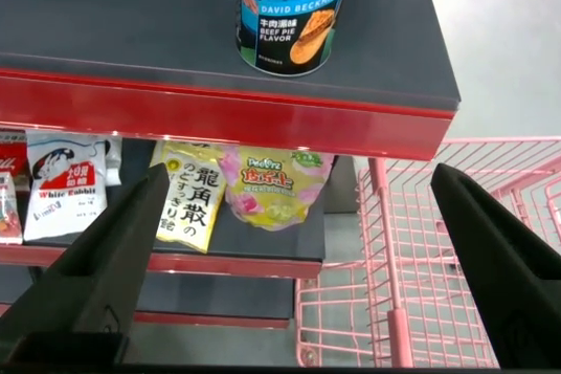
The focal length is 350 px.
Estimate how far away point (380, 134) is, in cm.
24.3
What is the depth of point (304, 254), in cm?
60.6
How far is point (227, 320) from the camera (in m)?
0.928
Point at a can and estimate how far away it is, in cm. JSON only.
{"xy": [286, 26], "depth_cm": 19.2}
